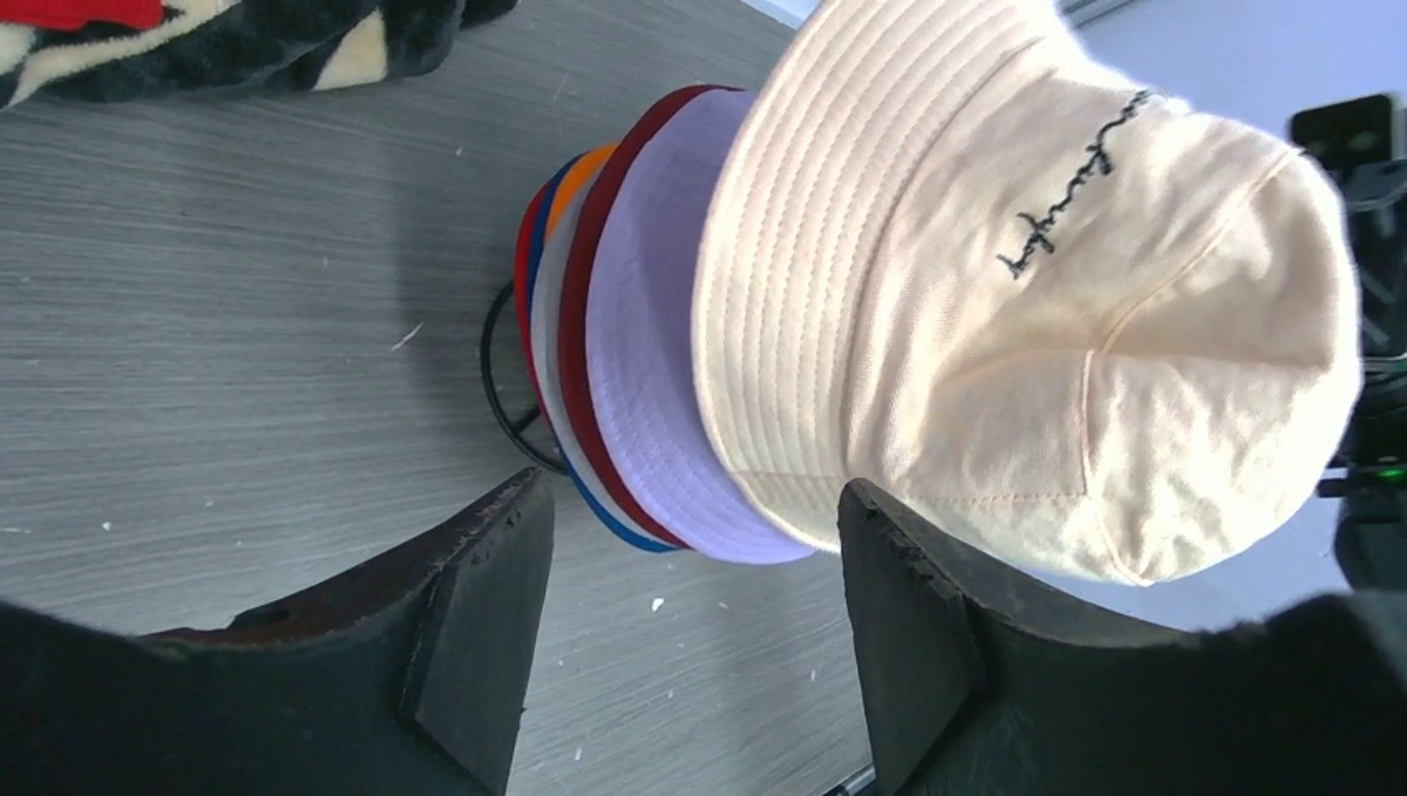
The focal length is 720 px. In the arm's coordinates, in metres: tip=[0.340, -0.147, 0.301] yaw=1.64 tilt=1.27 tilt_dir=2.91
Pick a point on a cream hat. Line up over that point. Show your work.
Cream hat: at (1027, 286)
Spot straight below the gripper: (298, 552)
Gap right in the image ≈ 0.119 m
Gap up in the image ≈ 0.074 m
Image right, in the arm's axes = (cos(yaw), sin(yaw)) = (cos(1.64), sin(1.64)) = (-0.069, 0.998)
Image up, in the arm's axes = (-sin(yaw), cos(yaw)) = (-0.998, -0.069)
Move = gap right × image right + gap up × image up = 0.119 × (-0.069, 0.998) + 0.074 × (-0.998, -0.069) = (-0.082, 0.114) m
New position = tip + move = (0.340, -0.147) + (-0.082, 0.114) = (0.258, -0.033) m
Distance to move = √((-0.082)² + 0.114²) = 0.140 m
Lined up to begin with (within 0.02 m)? 0.140 ≥ 0.02, so no
